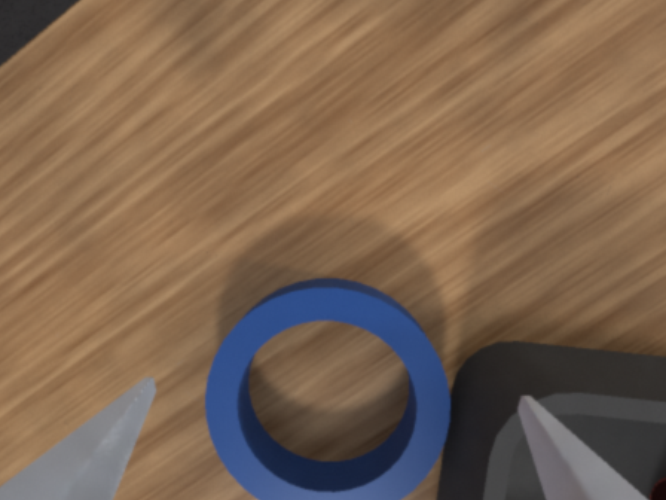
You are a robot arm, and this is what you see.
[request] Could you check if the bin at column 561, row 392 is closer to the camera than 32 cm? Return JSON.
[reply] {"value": true}
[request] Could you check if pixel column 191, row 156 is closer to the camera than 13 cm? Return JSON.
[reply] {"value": false}
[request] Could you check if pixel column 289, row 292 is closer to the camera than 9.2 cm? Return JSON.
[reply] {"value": false}
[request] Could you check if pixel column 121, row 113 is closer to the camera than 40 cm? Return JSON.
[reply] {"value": true}
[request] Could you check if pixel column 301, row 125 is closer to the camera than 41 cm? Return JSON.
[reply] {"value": true}
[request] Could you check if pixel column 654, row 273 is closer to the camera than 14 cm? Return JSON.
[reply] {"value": false}
